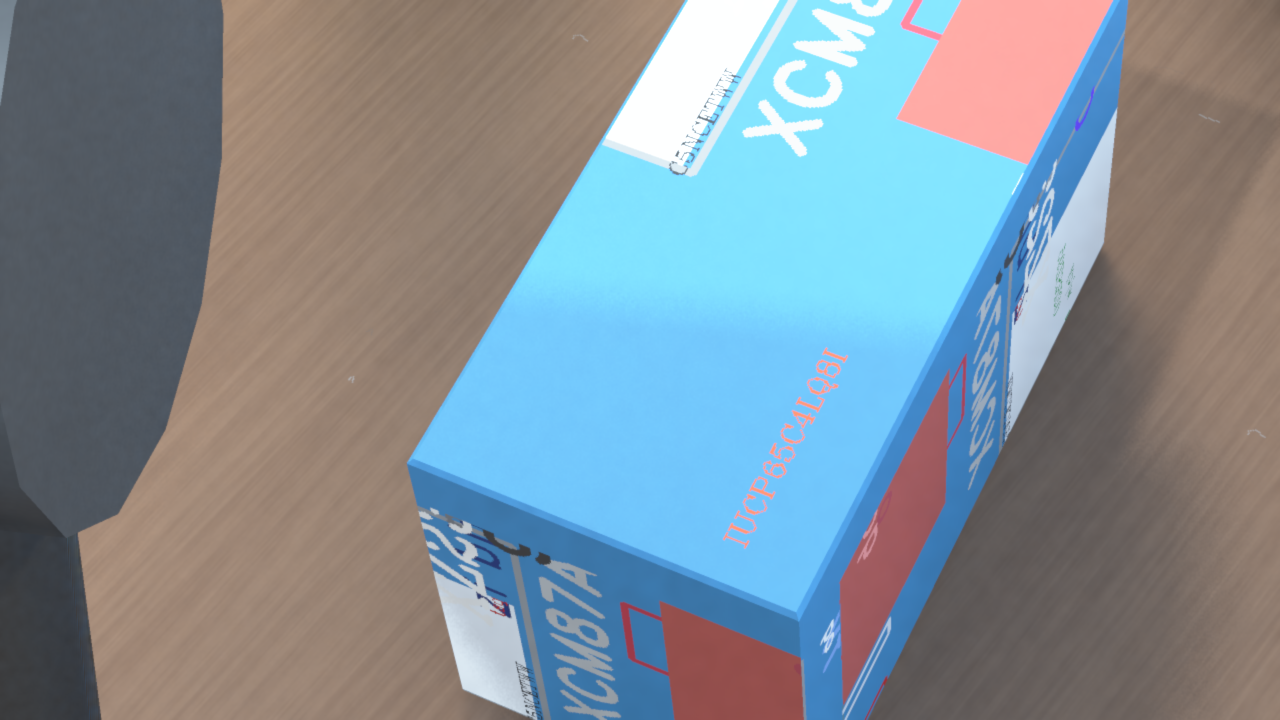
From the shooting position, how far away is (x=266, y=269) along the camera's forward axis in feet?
1.948

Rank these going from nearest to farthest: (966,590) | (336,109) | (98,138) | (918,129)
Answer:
(98,138) < (918,129) < (966,590) < (336,109)

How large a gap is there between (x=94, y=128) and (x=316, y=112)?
32.9 cm

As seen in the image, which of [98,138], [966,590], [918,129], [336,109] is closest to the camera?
[98,138]

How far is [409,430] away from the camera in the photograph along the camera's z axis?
0.573m

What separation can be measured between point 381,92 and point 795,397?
162mm

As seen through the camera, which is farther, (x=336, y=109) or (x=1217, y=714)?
(x=336, y=109)

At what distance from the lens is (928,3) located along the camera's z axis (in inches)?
20.43

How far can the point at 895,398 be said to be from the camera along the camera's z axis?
1.573 ft

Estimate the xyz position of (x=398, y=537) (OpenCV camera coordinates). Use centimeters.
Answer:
(-4.2, 3.1, 56.2)

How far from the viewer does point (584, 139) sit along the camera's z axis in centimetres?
60.5

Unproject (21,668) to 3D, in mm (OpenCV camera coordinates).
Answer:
(-62, 31, 319)

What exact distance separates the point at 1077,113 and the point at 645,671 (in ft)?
0.374

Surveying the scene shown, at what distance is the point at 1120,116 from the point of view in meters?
0.600

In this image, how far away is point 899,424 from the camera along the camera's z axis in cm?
47.8

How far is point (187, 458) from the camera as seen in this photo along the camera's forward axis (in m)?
0.573

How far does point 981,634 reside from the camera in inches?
21.42

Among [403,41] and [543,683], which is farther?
[403,41]

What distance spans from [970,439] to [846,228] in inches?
2.14

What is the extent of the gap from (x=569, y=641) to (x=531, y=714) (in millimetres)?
37

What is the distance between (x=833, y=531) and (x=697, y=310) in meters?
0.044

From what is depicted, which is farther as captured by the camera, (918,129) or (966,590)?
(966,590)

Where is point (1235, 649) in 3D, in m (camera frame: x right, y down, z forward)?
(0.100, 0.049, 0.539)
